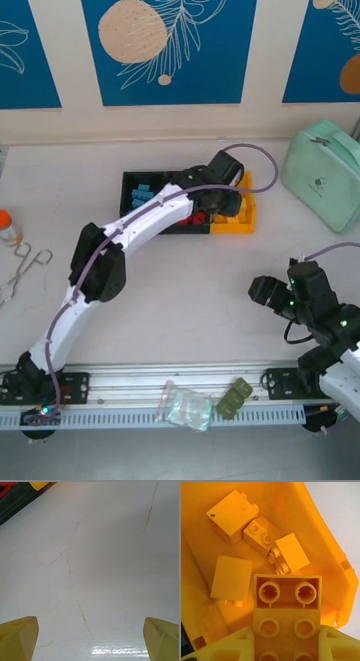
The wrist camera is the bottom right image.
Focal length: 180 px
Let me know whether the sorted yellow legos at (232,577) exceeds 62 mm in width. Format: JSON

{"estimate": false}

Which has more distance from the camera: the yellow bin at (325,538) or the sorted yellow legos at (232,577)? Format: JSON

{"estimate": "sorted yellow legos"}

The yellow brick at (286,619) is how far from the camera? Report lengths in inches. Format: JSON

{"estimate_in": 3.2}

